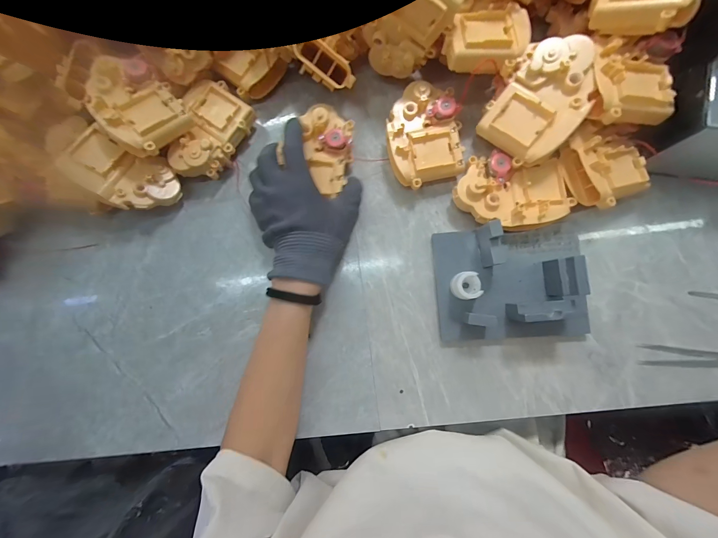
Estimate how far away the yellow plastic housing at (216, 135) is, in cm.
33.5
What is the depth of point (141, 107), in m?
0.289
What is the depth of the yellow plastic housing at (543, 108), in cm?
27.1
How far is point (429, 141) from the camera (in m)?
0.293
